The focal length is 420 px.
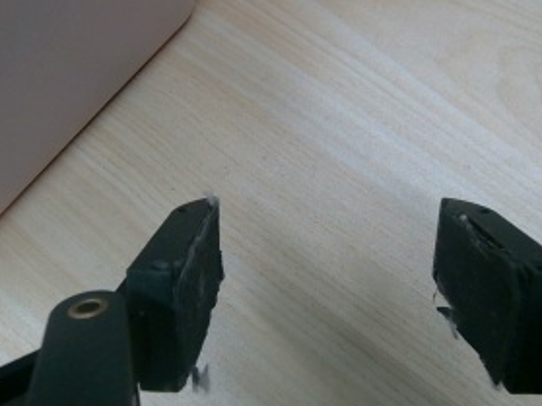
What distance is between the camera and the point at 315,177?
13.8 centimetres

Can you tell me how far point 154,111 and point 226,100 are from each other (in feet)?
0.09

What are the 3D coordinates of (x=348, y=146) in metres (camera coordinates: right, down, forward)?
(0.026, -0.019, 0.140)

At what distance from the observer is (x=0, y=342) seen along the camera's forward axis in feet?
0.44

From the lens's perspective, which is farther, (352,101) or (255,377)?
(352,101)

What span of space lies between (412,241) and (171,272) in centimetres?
8.5

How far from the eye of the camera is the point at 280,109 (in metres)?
0.15

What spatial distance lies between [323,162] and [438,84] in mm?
49

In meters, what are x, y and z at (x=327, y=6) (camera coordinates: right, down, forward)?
(0.021, -0.074, 0.157)

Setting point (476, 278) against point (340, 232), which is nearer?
point (476, 278)

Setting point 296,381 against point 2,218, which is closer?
point 296,381

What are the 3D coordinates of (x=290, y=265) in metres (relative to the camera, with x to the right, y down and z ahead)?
(0.006, 0.019, 0.131)

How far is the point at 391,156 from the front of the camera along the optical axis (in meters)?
0.14

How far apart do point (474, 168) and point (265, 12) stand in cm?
9.5

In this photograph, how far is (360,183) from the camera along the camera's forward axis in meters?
0.14

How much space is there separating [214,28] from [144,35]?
0.03 m

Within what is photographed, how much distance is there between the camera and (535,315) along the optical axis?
66 mm

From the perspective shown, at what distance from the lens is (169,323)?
70 mm

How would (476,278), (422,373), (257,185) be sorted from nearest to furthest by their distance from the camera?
(476,278) < (422,373) < (257,185)

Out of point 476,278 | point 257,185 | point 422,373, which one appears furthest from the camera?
point 257,185

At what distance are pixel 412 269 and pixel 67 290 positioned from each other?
10.8 centimetres

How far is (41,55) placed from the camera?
4.65 inches

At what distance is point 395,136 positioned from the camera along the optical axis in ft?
0.46
